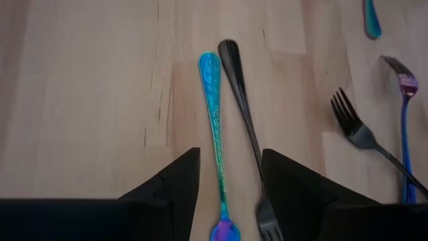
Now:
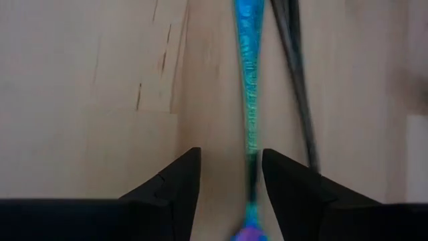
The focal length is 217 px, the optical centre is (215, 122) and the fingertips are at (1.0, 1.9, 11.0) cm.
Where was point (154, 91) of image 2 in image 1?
[155, 132]
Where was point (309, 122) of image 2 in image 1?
[258, 147]
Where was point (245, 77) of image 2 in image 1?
[213, 122]
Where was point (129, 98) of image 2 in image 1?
[139, 139]
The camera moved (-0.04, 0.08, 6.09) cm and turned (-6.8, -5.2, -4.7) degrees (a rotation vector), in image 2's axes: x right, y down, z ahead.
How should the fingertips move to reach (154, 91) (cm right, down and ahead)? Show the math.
Match in image 1: (155, 132)
Lens distortion: small
Without the rotation = (155, 132) rotated by (6.8, 5.2, 4.7) degrees = (176, 102)
Disparity in x = 176 - 154 = 22 px
Pixels from centre = 176 - 215 = -39 px
Depth = (focal length × move right - pixels from centre × move ahead) / disparity = (217 × (-0.04) - (-39) × 6.09) / 22 = (-8.68 - (-237.51)) / 22 = 228.83 / 22 = 10.4 cm
Right of the camera = (x - centre x) × depth / focal length = (154 - 215) × 10.4 / 217 = -2.9 cm
Down from the camera = (y - centre y) × depth / focal length = (91 - 122) × 10.4 / 217 = -1.5 cm
From the fingertips = (right, down, depth) - fingertips = (-2.9, -1.5, 10.4) - (1.0, 1.9, 11.0) = (-3.9, -3.4, -0.6) cm
Is that point where the fingertips would close? no
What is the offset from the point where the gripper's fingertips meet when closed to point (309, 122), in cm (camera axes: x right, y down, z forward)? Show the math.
Match in image 1: (258, 147)
Lens distortion: small
Without the rotation = (258, 147) rotated by (6.8, 5.2, 4.7) degrees = (277, 126)
Disparity in x = 277 - 309 = -32 px
Pixels from centre = 277 - 215 = 62 px
Depth = (focal length × move right - pixels from centre × move ahead) / disparity = (217 × (-0.04) - 62 × 6.09) / (-32) = (-8.68 - 377.58) / (-32) = -386.26 / (-32) = 12.1 cm
Right of the camera = (x - centre x) × depth / focal length = (309 - 215) × 12.1 / 217 = 5.2 cm
Down from the camera = (y - centre y) × depth / focal length = (122 - 122) × 12.1 / 217 = 0.0 cm
From the fingertips = (right, down, depth) - fingertips = (5.2, 0.0, 12.1) - (1.0, 1.9, 11.0) = (4.2, -1.9, 1.1) cm
Is that point where the fingertips would close? no
